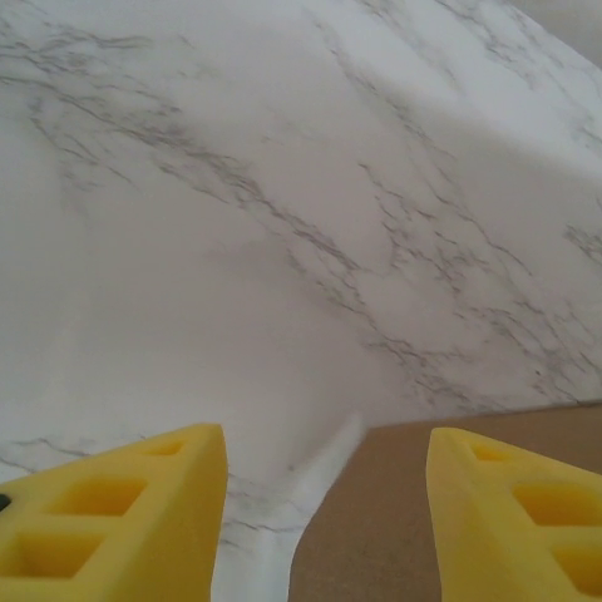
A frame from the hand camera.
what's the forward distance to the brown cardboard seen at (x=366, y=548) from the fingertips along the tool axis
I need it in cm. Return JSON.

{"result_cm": 4.3}

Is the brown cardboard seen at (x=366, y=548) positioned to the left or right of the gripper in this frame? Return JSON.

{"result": "right"}

